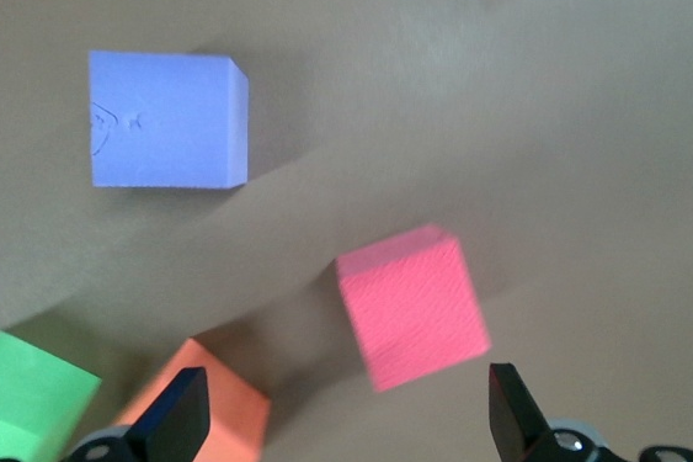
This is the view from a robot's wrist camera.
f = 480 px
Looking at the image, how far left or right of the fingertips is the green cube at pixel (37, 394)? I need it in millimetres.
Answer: Left by 163 mm.
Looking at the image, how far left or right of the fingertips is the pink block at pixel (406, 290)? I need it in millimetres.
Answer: Right by 24 mm.
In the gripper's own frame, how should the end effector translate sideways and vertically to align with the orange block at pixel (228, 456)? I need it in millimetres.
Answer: Left by 63 mm, down by 73 mm.
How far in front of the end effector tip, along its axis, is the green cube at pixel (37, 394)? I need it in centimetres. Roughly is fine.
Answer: 7 cm.
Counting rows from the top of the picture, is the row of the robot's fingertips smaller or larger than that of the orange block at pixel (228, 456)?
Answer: Smaller.
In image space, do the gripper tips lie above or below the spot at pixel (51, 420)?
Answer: Above.
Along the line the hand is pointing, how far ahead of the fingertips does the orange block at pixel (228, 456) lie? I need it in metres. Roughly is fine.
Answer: 0.06 m.
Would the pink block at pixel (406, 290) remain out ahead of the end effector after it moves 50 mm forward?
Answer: Yes.
